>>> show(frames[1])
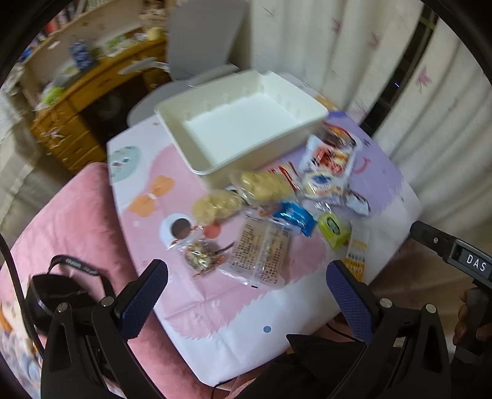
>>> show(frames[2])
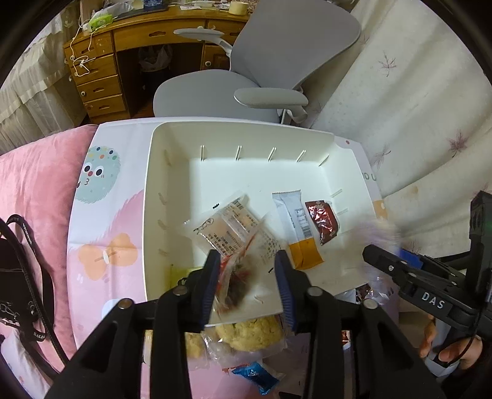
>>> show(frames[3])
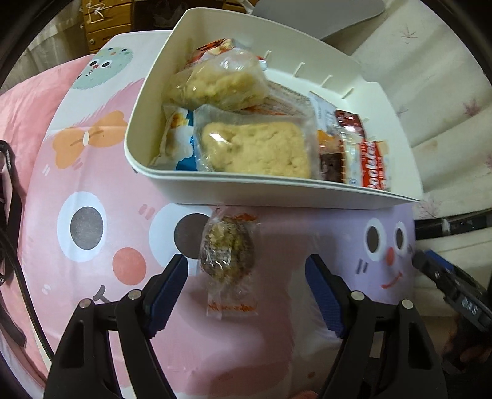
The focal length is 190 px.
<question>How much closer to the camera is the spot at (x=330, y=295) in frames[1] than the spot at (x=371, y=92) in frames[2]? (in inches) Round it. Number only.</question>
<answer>2</answer>
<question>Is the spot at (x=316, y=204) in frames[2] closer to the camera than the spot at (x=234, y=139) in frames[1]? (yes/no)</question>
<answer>Yes.</answer>
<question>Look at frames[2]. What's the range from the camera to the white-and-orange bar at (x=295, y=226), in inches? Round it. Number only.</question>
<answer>11</answer>
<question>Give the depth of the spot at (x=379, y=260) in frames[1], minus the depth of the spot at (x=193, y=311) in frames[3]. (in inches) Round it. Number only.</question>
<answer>6</answer>
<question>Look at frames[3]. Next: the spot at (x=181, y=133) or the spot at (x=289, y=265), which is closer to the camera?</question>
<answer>spot at (x=181, y=133)</answer>
